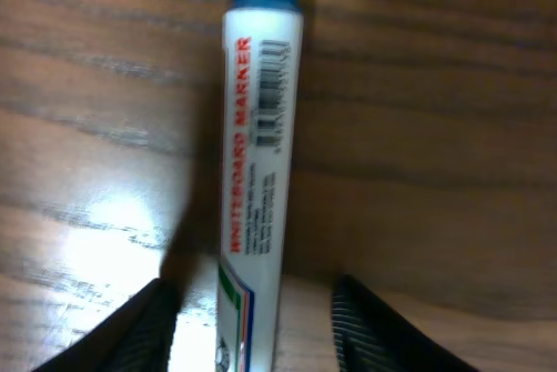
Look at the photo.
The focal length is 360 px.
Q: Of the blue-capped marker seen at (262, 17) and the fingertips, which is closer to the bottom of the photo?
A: The fingertips are closer to the bottom edge than the blue-capped marker seen at (262, 17).
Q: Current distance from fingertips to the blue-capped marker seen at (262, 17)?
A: 0.069 metres away.
